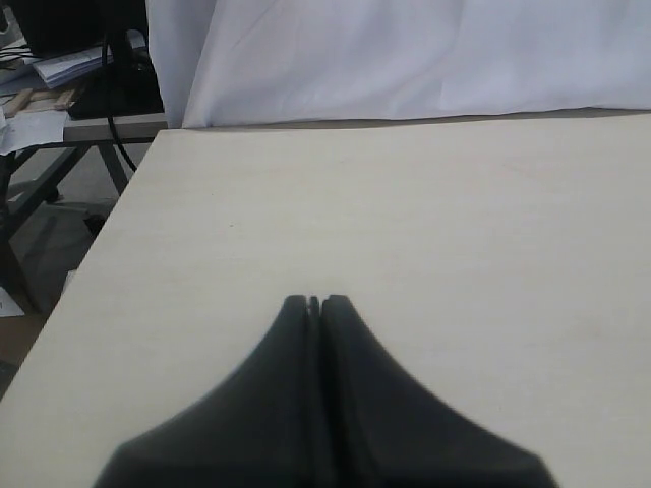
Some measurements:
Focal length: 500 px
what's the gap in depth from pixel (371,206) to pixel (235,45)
Pixel (235,45) is 4 inches farther back.

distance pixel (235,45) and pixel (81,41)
It comes to 17 inches.

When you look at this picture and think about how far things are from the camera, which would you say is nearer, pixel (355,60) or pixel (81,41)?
Pixel (355,60), I think.

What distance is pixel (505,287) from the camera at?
Close to 15 inches.

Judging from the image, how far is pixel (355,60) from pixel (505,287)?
That's roughly 14 inches.

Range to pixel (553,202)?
Around 18 inches.

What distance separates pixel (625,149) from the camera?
Estimated at 21 inches.

